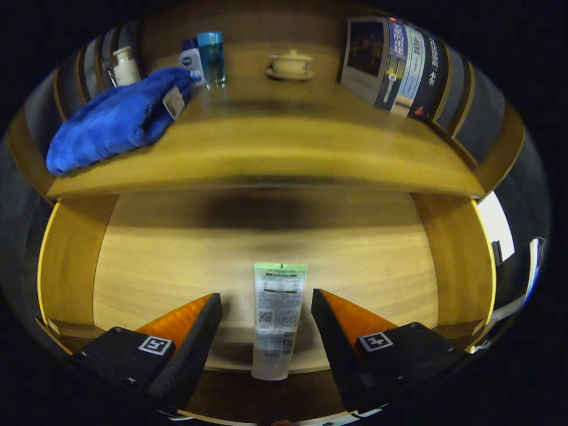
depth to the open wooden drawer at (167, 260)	0.19m
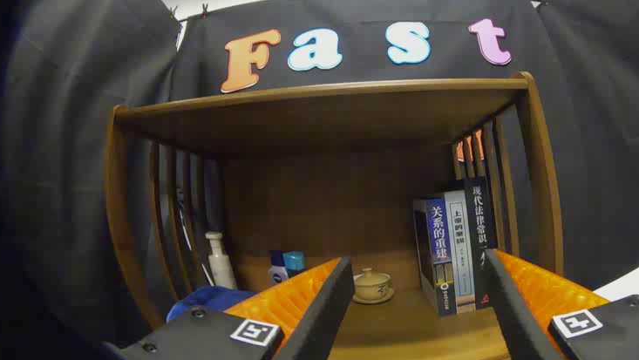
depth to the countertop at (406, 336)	0.37m
